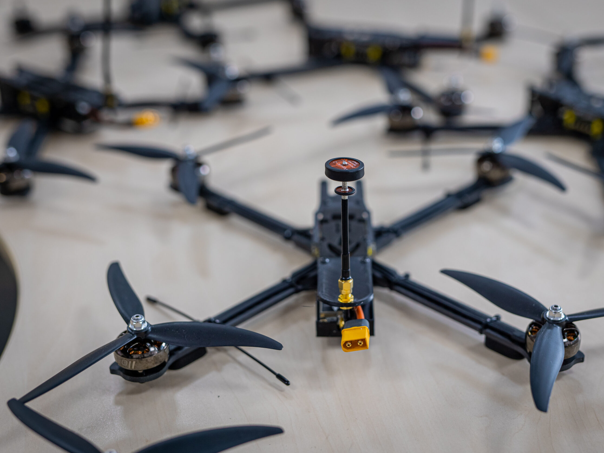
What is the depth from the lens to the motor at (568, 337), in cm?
60.1
